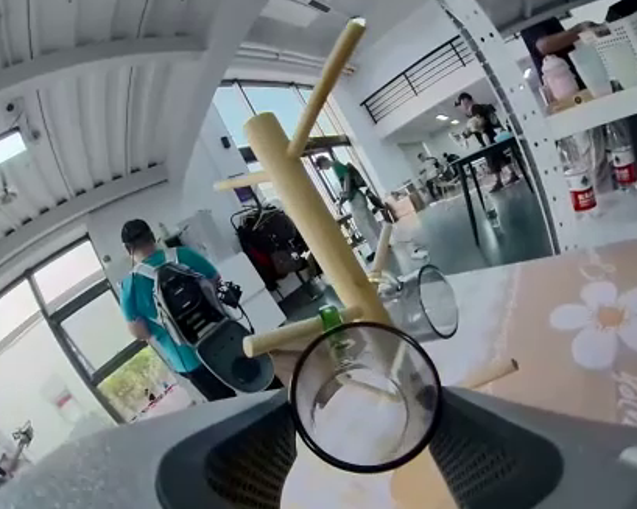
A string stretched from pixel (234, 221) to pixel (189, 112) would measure 61 in.
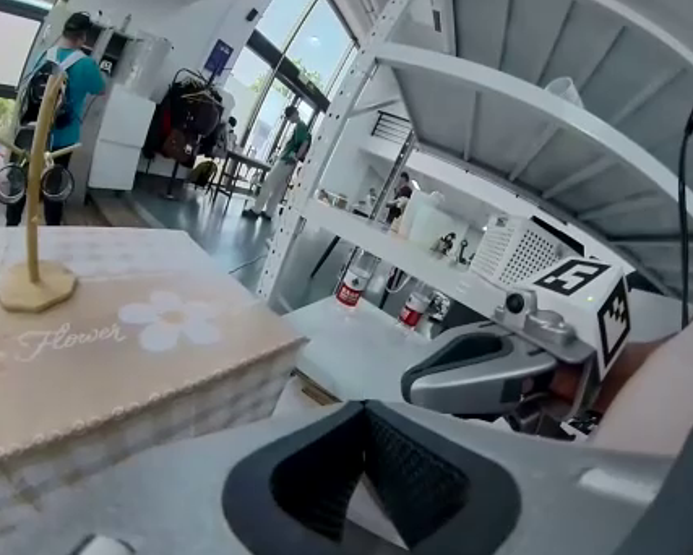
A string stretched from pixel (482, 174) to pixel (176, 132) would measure 126 in.
